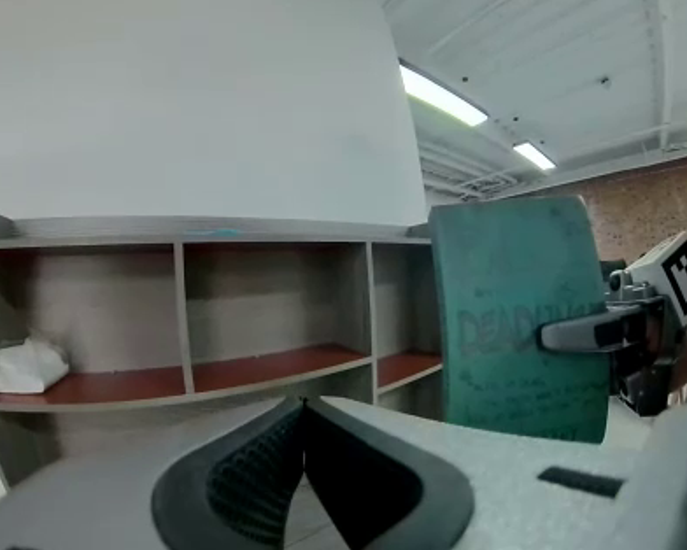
the spot at (505, 377) z-depth: 220 millimetres.
the spot at (51, 314)–the book at (521, 326) distance: 631 millimetres.
the spot at (193, 205) farther than the spot at (470, 272) by: 171 millimetres.
depth reading for the book at (521, 326): 225 millimetres.
lens-to-spot at (51, 314) distance: 270 millimetres.
